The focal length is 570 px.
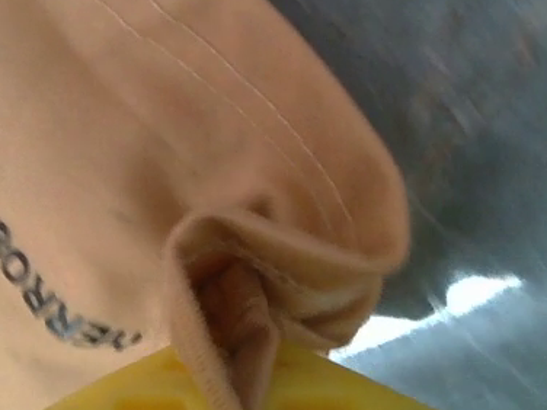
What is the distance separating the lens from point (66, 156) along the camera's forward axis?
9.6cm

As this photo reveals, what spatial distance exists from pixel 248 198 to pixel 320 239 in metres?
0.013

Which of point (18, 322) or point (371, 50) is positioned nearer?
point (371, 50)

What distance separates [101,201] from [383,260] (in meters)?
0.048

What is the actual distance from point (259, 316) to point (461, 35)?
49mm

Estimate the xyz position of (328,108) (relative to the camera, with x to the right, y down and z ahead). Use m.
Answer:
(0.008, -0.015, 0.085)

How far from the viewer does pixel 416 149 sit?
87 mm

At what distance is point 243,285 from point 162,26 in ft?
0.134

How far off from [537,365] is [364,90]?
5.4 cm

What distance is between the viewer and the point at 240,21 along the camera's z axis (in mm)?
83

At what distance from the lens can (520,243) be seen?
0.090 meters

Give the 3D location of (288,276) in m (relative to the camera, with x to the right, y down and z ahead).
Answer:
(0.002, 0.010, 0.086)

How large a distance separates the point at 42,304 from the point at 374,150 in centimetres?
7.2

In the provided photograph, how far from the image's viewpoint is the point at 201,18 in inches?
3.27

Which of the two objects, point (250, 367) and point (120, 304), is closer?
point (250, 367)

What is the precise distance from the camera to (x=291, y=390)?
0.074m

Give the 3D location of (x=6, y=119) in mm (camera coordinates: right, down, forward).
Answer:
(-47, -15, 96)

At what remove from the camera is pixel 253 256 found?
83 millimetres

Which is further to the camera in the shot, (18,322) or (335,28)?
(18,322)

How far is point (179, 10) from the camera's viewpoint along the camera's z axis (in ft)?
0.272

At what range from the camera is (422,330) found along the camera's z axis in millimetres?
101
